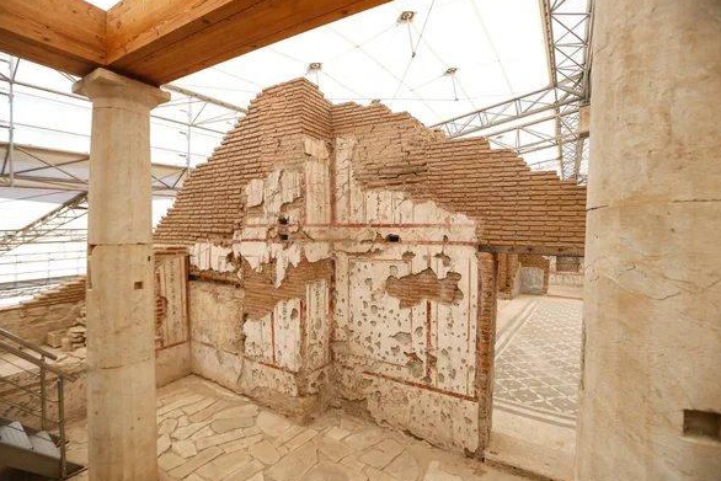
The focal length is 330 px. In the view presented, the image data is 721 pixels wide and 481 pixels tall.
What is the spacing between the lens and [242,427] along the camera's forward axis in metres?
4.46

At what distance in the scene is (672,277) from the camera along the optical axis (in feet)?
3.39

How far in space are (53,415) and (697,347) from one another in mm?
6353

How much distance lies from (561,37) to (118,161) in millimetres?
8476

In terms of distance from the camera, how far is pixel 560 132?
1270cm

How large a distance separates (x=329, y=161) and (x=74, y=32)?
3.08 metres

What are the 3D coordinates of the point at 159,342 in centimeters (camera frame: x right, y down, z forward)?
(-336, 170, 542)

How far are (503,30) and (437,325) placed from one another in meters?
5.94

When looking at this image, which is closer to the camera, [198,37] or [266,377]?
[198,37]

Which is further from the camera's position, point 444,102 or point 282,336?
point 444,102

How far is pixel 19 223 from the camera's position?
11.0 meters

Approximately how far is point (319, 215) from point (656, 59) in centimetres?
405

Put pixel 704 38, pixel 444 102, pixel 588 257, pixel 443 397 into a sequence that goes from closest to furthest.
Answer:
pixel 704 38, pixel 588 257, pixel 443 397, pixel 444 102

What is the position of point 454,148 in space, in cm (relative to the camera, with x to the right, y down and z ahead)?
(120, -118, 418)

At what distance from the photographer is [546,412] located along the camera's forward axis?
5.13 m

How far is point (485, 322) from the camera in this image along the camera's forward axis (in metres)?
3.89

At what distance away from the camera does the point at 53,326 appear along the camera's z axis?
213 inches

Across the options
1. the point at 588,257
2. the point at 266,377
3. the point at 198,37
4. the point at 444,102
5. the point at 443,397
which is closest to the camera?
the point at 588,257

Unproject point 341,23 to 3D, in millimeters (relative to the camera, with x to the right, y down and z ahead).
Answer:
(-363, -4106, 6173)

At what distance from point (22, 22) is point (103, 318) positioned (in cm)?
212

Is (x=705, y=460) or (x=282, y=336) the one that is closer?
(x=705, y=460)

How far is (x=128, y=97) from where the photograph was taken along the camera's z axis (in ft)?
8.81

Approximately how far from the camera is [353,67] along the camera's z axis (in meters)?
7.73
